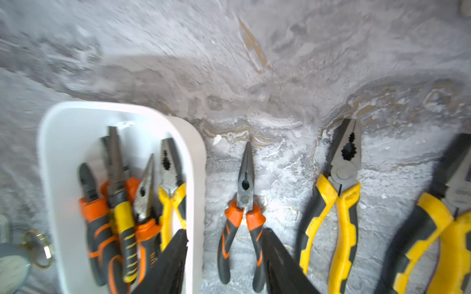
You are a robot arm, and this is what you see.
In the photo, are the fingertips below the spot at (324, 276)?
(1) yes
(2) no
2
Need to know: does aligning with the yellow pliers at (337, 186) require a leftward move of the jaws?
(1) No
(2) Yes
1
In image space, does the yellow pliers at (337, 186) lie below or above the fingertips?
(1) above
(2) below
1
